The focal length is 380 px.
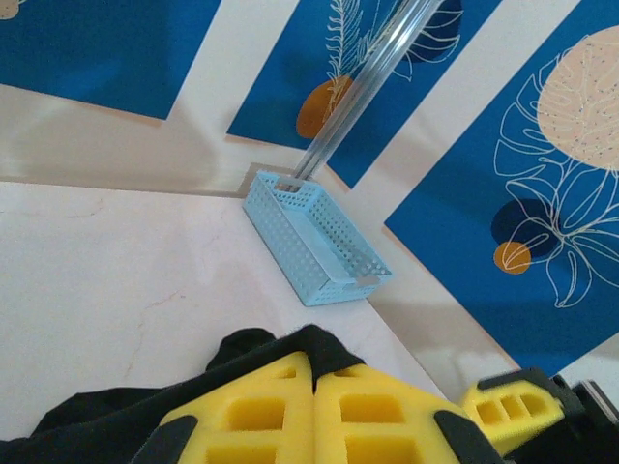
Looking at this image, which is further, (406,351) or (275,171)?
(275,171)

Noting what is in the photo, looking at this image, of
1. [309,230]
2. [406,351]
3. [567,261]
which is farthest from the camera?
[309,230]

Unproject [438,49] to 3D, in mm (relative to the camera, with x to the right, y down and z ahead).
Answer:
(256, -362, 752)

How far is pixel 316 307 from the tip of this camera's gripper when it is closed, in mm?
599

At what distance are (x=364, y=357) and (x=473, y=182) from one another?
0.386 m

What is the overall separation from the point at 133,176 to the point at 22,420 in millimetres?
410

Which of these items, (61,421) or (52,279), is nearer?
(61,421)

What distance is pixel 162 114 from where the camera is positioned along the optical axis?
58.5 centimetres

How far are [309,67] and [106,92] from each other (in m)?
0.359

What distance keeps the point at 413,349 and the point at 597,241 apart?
38.9 cm

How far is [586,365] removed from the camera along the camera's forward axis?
0.625 metres

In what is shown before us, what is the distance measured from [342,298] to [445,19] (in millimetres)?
580

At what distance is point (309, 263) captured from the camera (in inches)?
25.72

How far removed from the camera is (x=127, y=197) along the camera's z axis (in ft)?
1.990

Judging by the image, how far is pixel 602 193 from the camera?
608mm

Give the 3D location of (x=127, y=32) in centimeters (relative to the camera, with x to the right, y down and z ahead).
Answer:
(-22.8, -24.9, 47.0)

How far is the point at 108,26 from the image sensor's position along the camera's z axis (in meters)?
0.454

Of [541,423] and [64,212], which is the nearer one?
[541,423]

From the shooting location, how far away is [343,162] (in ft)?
2.915

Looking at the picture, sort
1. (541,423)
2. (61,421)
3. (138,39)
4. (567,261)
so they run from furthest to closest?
1. (567,261)
2. (138,39)
3. (61,421)
4. (541,423)

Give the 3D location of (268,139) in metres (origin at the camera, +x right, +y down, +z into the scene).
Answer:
(-0.086, -0.189, 0.784)

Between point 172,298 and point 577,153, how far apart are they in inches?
26.65

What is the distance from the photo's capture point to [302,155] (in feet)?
2.961

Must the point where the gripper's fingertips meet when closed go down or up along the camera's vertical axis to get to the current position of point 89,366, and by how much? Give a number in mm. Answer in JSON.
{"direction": "down", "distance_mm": 103}

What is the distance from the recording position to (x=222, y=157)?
74.0 centimetres

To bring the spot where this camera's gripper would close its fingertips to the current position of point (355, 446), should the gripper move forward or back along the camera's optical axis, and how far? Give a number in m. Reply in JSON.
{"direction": "back", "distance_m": 0.036}

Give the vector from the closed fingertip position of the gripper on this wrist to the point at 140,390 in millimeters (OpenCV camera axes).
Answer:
(-176, 128, 295)
